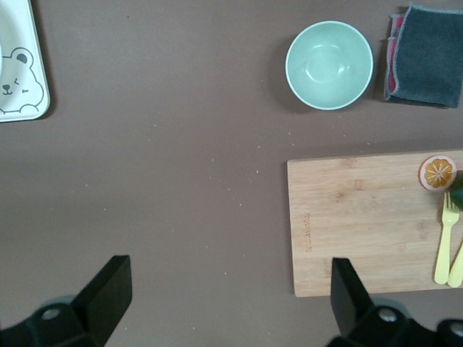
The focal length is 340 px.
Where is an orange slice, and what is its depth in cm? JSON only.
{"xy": [437, 171], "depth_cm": 52.6}
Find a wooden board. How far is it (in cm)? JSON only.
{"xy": [363, 210], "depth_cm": 54.5}
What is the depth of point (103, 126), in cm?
54.7
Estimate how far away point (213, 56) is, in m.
0.522
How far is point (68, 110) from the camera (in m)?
0.543
